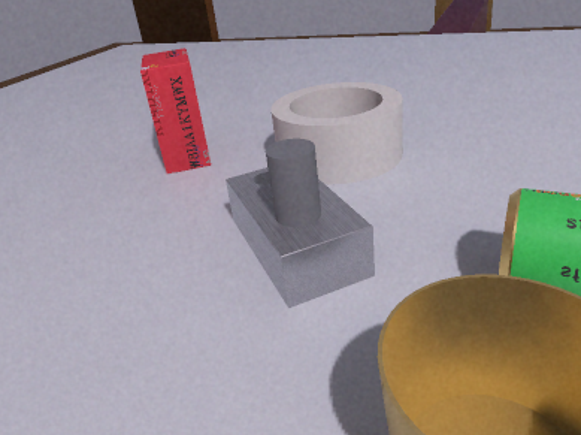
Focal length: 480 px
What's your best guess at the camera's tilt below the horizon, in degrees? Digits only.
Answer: 31
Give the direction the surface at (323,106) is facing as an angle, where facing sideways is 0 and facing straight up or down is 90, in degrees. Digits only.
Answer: 0
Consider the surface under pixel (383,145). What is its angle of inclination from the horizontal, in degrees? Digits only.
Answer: 90
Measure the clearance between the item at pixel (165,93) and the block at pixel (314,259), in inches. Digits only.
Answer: 4.0
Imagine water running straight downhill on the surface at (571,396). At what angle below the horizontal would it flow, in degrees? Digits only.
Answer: 85
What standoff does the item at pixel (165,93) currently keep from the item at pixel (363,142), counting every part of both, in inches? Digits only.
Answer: 2.4
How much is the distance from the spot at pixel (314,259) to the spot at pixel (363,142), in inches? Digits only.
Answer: 5.3
